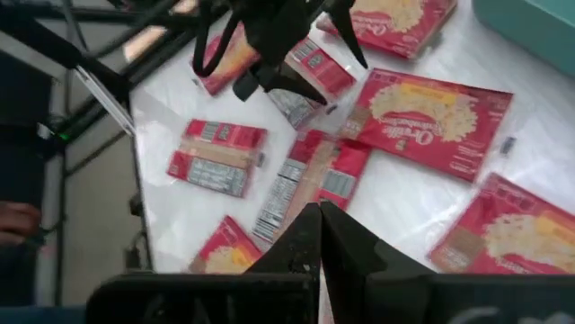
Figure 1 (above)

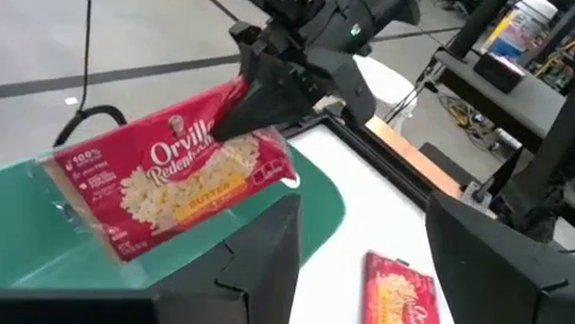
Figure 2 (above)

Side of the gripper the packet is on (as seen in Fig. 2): left
